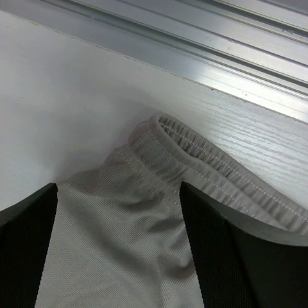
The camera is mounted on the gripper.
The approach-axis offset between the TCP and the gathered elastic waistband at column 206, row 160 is 1.8 centimetres.
